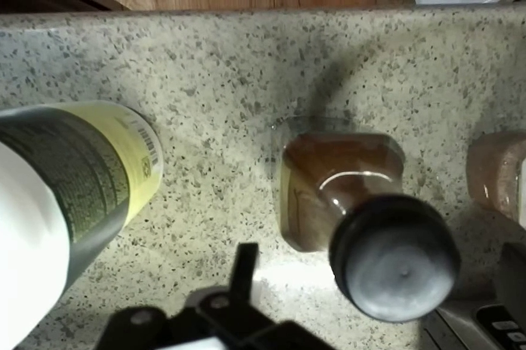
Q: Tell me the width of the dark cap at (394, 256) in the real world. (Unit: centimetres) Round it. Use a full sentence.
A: The width across the dark cap at (394, 256) works out to 4 centimetres.
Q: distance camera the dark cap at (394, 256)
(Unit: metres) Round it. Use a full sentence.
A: The dark cap at (394, 256) lies at roughly 0.14 metres from the camera.
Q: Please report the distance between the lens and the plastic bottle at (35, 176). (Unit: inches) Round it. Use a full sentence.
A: Measured from the camera, the plastic bottle at (35, 176) is 6 inches away.
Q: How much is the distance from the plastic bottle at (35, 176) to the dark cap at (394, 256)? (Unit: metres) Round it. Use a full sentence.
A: The plastic bottle at (35, 176) and the dark cap at (394, 256) sit about 0.12 metres from each other.
